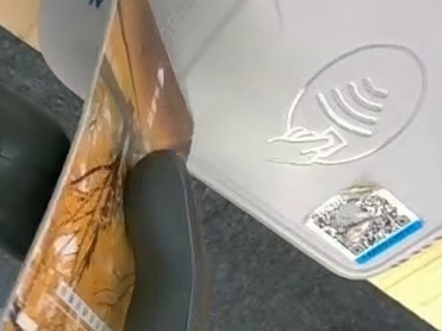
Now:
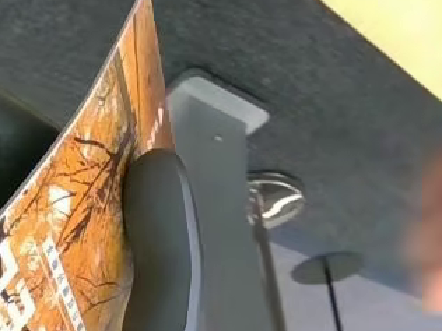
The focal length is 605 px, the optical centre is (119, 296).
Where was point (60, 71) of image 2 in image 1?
[211, 322]
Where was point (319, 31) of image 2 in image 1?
out of view
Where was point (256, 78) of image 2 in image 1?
out of view
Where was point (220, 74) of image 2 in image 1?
out of view
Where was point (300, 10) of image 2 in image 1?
out of view
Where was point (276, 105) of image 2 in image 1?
out of view
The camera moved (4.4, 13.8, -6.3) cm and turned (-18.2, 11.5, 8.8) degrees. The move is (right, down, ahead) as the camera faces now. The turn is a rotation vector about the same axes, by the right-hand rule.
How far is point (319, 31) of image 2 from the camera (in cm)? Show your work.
Same point in image 1: out of view, so can't triangulate
Depth by eye: about 137.5 cm
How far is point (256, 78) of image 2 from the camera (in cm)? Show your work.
Same point in image 1: out of view, so can't triangulate
Depth by eye: about 149.2 cm
